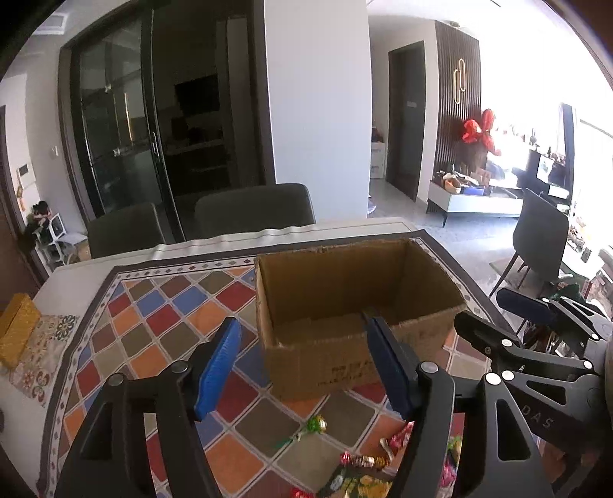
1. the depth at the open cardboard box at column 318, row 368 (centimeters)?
22.3 centimeters or so.
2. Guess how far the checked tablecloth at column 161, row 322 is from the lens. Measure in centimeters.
That's 40.4 centimeters.
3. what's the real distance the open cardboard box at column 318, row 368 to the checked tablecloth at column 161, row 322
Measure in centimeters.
35.3 centimeters
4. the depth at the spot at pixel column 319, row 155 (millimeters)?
Roughly 1285 millimeters.
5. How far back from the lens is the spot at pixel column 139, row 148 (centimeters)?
That's 115.3 centimeters.
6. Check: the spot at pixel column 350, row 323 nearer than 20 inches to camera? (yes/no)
Yes
